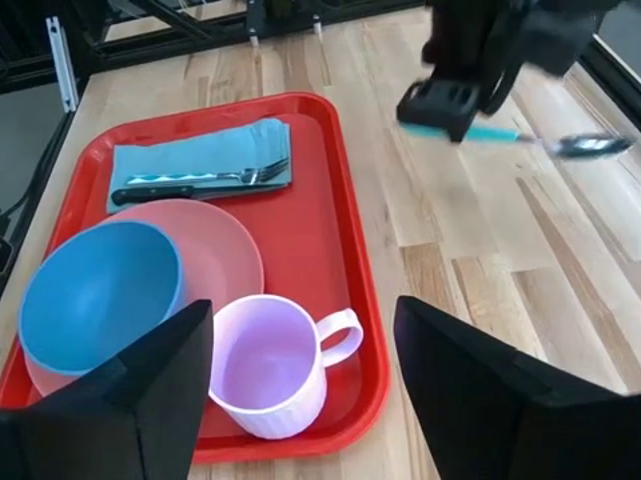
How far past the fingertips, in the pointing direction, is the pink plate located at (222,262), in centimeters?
Approximately 31.7 centimeters

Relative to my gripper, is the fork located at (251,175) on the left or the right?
Left

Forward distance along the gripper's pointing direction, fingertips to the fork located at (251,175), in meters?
Approximately 0.414 meters

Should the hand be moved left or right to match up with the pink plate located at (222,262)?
Left

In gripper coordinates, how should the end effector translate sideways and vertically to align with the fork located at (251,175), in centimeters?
Left: 2.4 centimeters, then down: 5.3 centimeters

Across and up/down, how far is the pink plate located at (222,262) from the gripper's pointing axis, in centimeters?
Left: 5.3 centimeters, then down: 12.3 centimeters

